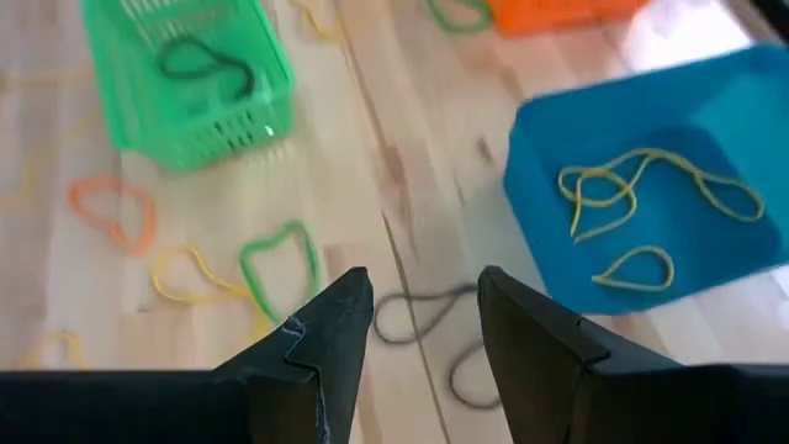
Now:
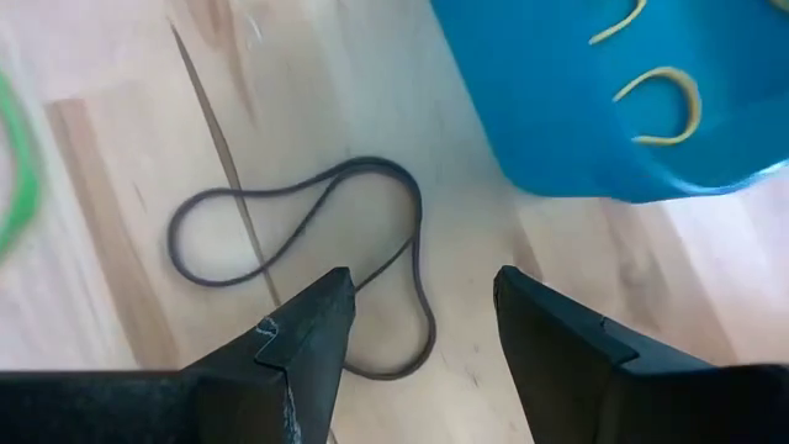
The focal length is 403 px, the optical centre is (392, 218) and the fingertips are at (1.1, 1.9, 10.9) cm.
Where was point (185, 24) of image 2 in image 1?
[389, 214]
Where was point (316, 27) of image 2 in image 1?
[452, 217]
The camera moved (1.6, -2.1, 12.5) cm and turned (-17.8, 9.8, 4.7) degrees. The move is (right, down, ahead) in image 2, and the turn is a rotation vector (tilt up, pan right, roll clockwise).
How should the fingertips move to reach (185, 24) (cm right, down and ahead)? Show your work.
Match in image 1: (389, 214)
Lens distortion: small
Without the rotation = (389, 214) rotated by (17.8, -9.8, -4.7) degrees = (311, 86)
Disparity in x = 311 - 185 = 126 px
Pixels from centre = 311 - 392 = -81 px
Depth = (focal length * move right - pixels from centre * move ahead) / disparity = (403 * 1.6 - (-81) * 12.5) / 126 = (644.8 - (-1012.5)) / 126 = 1657.3 / 126 = 13.2 cm
Right of the camera = (x - centre x) * depth / focal length = (185 - 392) * 13.2 / 403 = -6.8 cm
Down from the camera = (y - centre y) * depth / focal length = (24 - 218) * 13.2 / 403 = -6.4 cm
From the fingertips = (right, down, depth) - fingertips = (-6.8, -6.4, 13.2) - (1.1, 1.9, 10.9) = (-7.9, -8.3, 2.3) cm
Between the fingers? no
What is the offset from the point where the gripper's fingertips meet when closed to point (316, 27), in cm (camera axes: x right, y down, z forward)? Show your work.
Match in image 1: (452, 217)
Lens distortion: small
Without the rotation = (452, 217) rotated by (17.8, -9.8, -4.7) degrees = (378, 86)
Disparity in x = 378 - 316 = 62 px
Pixels from centre = 378 - 392 = -14 px
Depth = (focal length * move right - pixels from centre * move ahead) / disparity = (403 * 1.6 - (-14) * 12.5) / 62 = (644.8 - (-175)) / 62 = 819.8 / 62 = 13.2 cm
Right of the camera = (x - centre x) * depth / focal length = (316 - 392) * 13.2 / 403 = -2.5 cm
Down from the camera = (y - centre y) * depth / focal length = (27 - 218) * 13.2 / 403 = -6.3 cm
From the fingertips = (right, down, depth) - fingertips = (-2.5, -6.3, 13.2) - (1.1, 1.9, 10.9) = (-3.6, -8.2, 2.3) cm
Between the fingers? no
